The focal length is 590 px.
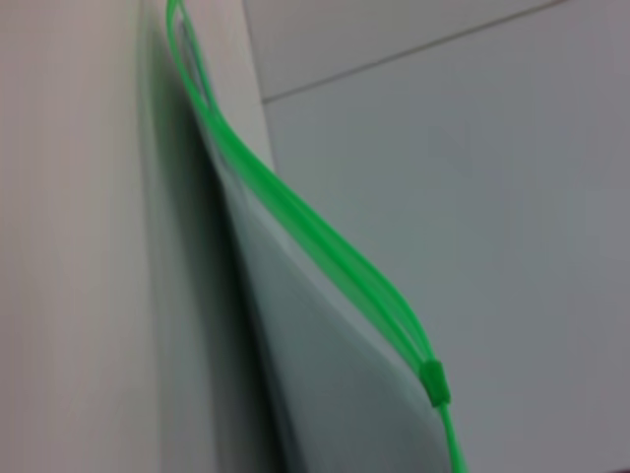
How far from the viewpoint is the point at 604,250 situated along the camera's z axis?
0.433m

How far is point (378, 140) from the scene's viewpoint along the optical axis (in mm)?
497

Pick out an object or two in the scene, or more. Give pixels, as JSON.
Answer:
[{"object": "zipper", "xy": [296, 222]}, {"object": "bag", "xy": [325, 395]}, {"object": "small slider", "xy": [433, 382]}]

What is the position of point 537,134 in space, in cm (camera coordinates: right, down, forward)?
(17.0, -8.1, 47.3)

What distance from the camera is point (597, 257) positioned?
0.433m

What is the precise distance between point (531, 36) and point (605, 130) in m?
0.100

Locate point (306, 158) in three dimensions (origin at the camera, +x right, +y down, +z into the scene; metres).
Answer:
(-0.013, -0.068, 0.505)

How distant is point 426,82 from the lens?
500mm

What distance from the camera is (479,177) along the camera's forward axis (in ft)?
1.548

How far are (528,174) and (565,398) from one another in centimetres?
16.8

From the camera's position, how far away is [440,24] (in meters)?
0.508

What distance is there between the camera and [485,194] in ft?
1.533

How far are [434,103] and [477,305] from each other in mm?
171

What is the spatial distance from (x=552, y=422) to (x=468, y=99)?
0.255m

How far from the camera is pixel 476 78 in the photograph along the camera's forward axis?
49.4 centimetres
